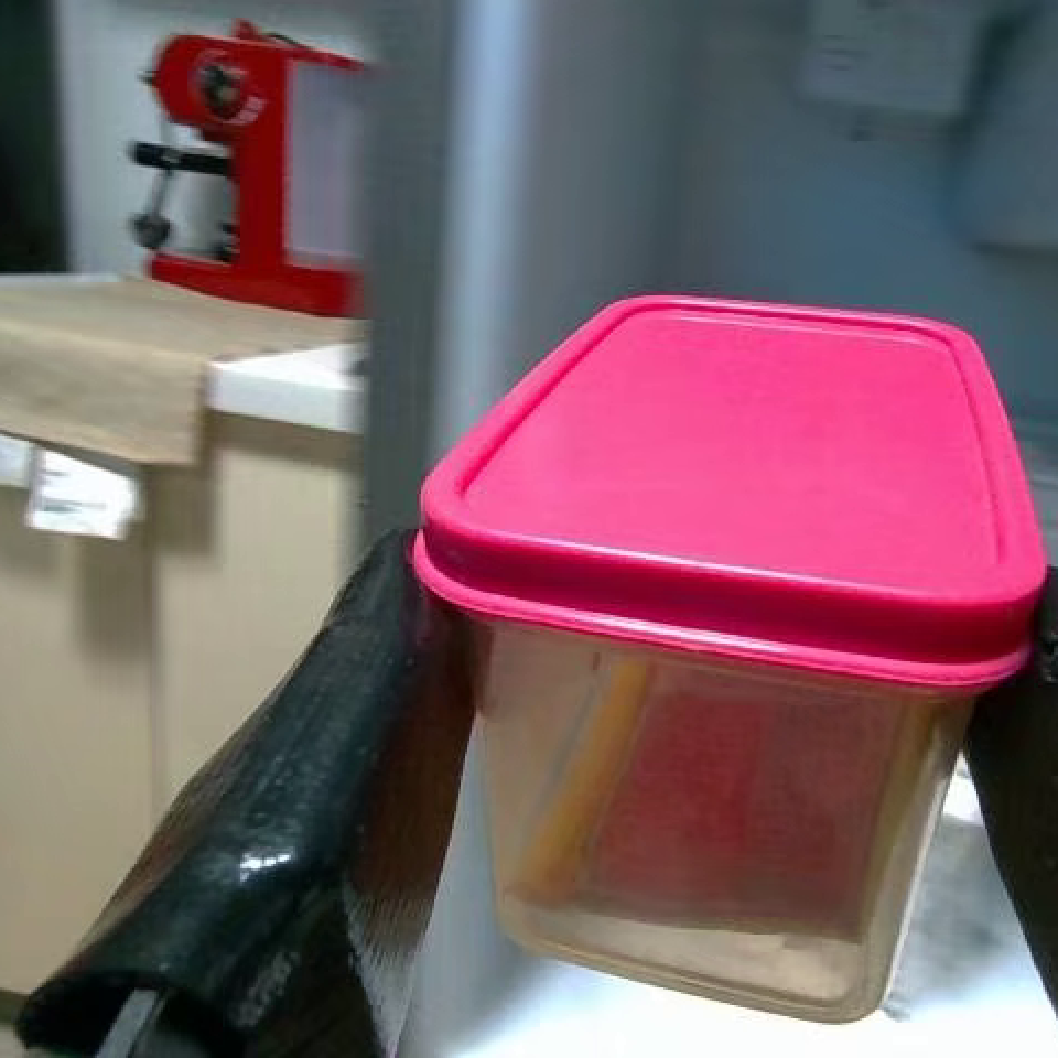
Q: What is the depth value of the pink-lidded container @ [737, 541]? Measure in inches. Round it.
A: Around 3 inches.
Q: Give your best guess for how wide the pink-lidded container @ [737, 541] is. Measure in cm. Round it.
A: Around 5 centimetres.
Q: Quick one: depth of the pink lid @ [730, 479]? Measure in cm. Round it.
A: Around 9 centimetres.
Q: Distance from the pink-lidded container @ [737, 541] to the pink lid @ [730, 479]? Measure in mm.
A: Around 15 millimetres.
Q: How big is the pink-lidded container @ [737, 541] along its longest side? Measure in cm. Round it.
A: Around 10 centimetres.
